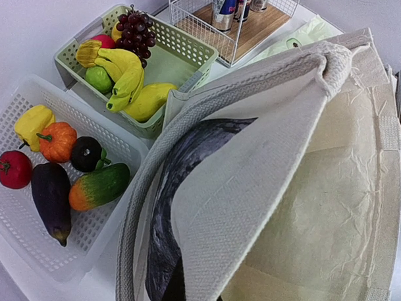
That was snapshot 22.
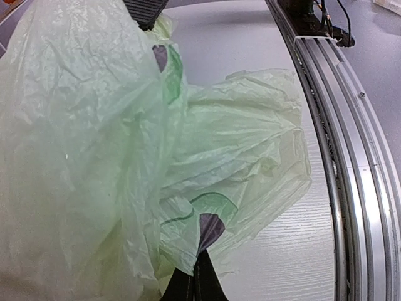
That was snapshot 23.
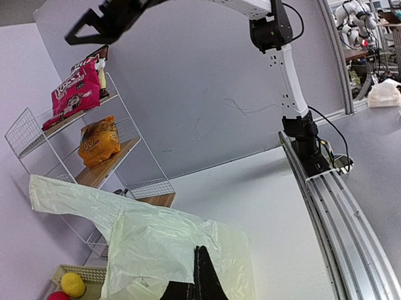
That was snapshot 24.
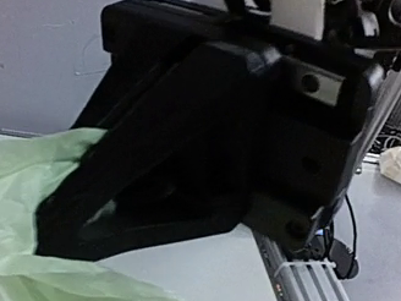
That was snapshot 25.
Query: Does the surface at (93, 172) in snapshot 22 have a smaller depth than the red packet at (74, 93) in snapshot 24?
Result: Yes.
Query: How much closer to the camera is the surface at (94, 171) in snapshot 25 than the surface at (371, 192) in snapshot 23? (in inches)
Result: 4.3 inches.
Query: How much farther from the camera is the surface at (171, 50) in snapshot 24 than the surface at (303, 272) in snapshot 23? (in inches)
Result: 19.6 inches.
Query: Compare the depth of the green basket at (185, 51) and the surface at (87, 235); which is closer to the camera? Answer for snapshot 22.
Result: The surface at (87, 235).
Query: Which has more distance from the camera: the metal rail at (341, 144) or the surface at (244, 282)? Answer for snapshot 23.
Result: The metal rail at (341, 144).
